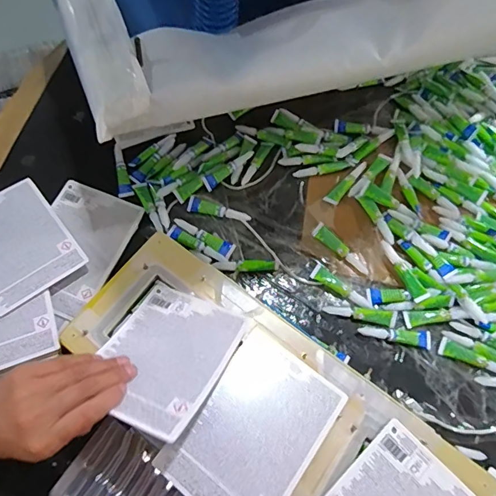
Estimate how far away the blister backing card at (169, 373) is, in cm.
40.7
